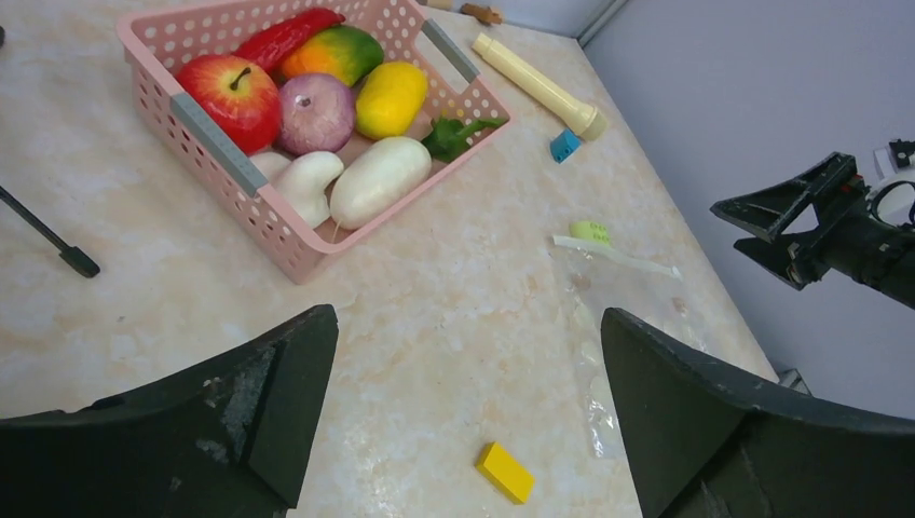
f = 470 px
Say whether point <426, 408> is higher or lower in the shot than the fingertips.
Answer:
lower
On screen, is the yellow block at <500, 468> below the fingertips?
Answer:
yes
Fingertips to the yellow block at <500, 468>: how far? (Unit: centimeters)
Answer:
28.6
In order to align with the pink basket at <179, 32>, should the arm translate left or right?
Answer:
left
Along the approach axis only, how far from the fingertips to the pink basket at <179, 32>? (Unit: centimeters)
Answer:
26.5
